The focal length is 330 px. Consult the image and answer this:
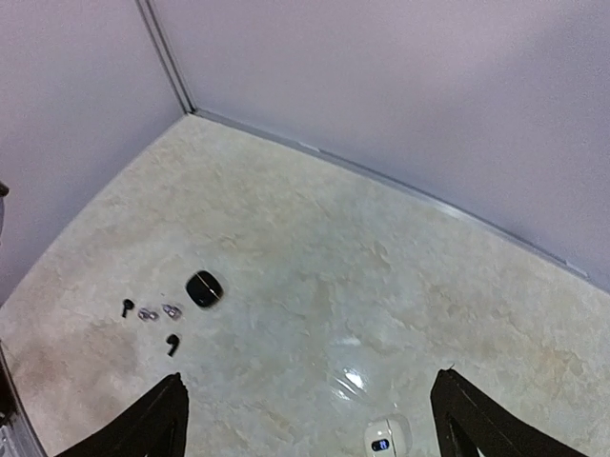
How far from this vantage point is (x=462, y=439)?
75mm

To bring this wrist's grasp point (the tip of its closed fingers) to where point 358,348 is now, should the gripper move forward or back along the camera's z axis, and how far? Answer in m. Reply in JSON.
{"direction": "forward", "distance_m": 0.281}

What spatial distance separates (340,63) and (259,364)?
41.7cm

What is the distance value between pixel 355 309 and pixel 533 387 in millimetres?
258

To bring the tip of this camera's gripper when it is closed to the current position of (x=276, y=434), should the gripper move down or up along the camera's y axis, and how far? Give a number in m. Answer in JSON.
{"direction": "down", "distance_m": 0.189}

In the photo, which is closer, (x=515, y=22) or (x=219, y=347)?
(x=515, y=22)

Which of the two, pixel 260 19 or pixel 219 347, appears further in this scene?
pixel 260 19

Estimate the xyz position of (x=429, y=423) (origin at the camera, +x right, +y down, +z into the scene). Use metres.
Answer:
(0.140, 0.224, 0.306)

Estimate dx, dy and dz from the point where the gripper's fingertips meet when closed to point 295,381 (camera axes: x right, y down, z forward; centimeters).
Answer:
(-1.4, 13.3, 26.9)

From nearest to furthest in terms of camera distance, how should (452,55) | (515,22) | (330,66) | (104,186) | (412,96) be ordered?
1. (515,22)
2. (452,55)
3. (412,96)
4. (330,66)
5. (104,186)

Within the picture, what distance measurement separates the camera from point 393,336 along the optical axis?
376 mm

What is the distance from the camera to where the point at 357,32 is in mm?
360

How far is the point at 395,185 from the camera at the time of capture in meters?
0.52

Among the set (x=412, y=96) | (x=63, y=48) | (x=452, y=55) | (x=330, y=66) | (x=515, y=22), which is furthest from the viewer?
(x=63, y=48)

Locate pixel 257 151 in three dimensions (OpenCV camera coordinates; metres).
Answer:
(-0.094, -0.146, 0.615)

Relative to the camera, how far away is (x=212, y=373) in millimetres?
379

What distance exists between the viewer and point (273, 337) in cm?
39.9

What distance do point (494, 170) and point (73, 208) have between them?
2.759 feet

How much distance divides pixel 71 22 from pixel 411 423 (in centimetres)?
88.1

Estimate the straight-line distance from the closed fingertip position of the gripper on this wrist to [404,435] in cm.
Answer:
29.8

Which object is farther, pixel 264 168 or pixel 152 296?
pixel 264 168

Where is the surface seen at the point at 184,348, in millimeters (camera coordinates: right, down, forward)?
(-167, 167, 403)

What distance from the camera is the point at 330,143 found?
56.7cm

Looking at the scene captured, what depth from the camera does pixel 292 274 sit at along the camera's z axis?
0.45 meters

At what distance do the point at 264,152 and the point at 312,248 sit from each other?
9.46 inches

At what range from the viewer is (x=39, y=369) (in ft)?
1.30

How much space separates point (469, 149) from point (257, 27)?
370 mm
